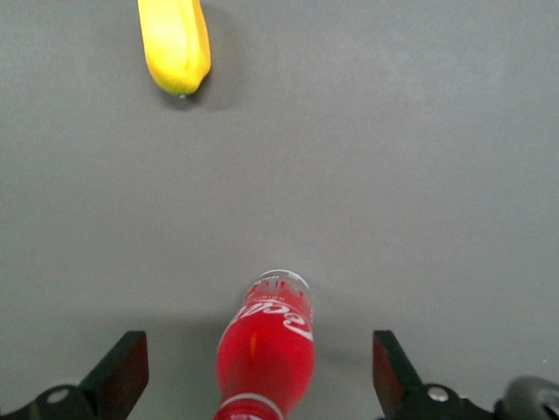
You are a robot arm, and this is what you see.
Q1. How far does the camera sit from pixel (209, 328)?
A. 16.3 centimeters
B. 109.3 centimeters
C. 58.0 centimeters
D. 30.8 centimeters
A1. D.

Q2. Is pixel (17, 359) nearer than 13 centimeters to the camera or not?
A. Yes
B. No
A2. B.

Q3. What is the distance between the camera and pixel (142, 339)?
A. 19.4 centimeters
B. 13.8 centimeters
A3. B.

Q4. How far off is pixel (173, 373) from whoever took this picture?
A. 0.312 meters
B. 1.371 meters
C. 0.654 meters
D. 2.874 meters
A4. A.

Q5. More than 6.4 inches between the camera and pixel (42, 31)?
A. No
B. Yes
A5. B.

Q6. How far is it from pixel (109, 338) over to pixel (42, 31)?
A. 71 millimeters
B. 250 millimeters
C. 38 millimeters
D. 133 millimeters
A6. B.

